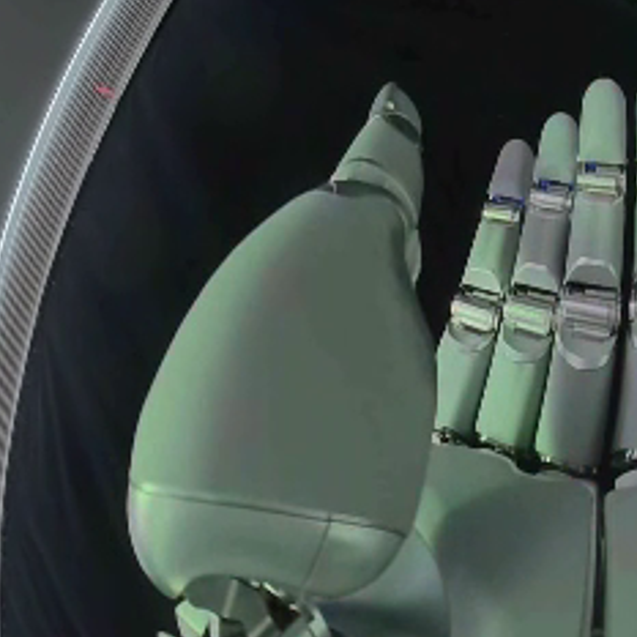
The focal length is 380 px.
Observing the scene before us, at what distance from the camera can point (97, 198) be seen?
1.044 m

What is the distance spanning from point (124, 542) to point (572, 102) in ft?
3.966

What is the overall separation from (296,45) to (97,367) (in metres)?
0.829

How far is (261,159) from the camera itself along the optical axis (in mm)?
758

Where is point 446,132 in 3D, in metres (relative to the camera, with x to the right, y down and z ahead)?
(0.219, -0.257, 0.578)

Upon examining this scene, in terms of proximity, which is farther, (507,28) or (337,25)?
(337,25)

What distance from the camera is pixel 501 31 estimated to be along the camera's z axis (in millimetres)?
548

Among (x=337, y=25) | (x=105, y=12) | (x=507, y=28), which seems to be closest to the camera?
(x=507, y=28)

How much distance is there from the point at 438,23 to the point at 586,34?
30.0 cm

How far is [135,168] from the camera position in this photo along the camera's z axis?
97.1cm

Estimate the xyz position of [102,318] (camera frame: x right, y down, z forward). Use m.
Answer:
(-0.584, 0.022, 0.938)

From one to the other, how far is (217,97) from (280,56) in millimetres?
188

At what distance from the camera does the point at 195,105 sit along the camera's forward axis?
894 mm

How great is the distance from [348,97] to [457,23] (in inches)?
10.10

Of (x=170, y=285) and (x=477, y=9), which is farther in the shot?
(x=170, y=285)

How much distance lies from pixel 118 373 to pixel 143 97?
0.662 metres

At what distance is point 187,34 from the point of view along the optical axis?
0.985 m

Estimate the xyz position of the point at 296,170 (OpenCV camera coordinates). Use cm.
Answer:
(-4.8, -23.0, 71.0)

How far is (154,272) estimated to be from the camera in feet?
2.840

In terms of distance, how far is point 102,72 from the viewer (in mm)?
1005

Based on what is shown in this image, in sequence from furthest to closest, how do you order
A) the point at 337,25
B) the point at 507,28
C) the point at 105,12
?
the point at 105,12, the point at 337,25, the point at 507,28

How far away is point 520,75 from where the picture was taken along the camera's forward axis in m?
0.523
